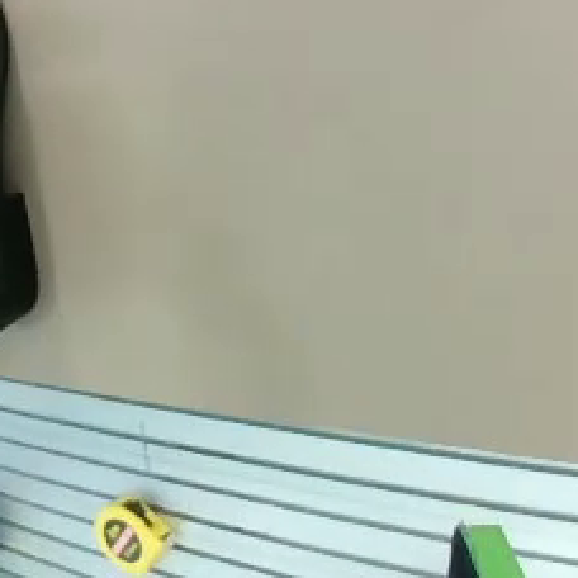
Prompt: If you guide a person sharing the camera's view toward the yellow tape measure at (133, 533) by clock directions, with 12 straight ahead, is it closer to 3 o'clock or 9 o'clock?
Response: 9 o'clock

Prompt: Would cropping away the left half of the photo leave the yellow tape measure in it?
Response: No

